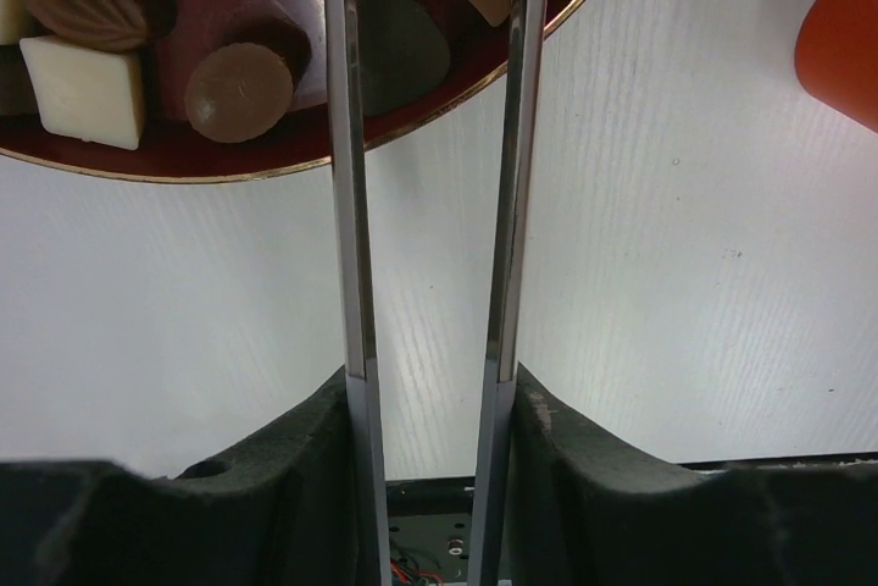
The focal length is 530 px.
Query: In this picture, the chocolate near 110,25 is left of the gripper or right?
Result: left
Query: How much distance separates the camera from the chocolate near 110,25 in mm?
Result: 141
